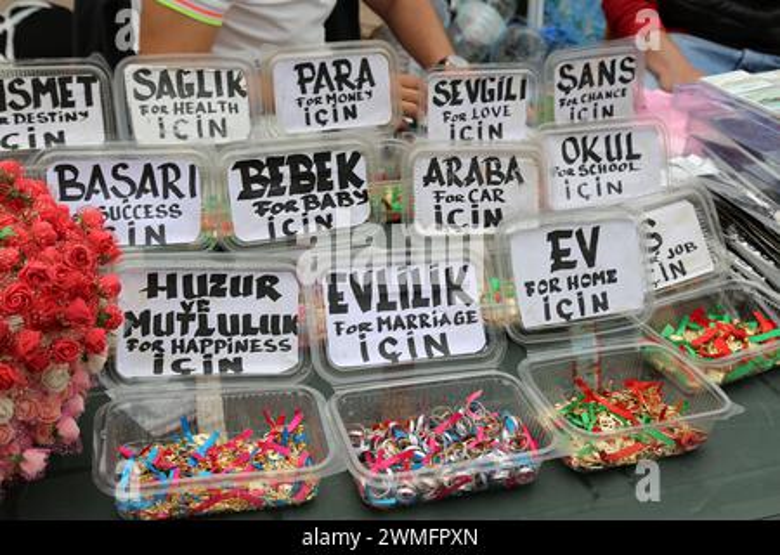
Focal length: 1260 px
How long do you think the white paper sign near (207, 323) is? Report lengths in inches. 5.3 inches.
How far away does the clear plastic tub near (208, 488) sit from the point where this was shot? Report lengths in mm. 885 millimeters.
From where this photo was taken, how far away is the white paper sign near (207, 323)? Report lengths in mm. 980 millimeters.
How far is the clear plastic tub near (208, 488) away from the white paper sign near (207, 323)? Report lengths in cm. 14.8 centimeters.
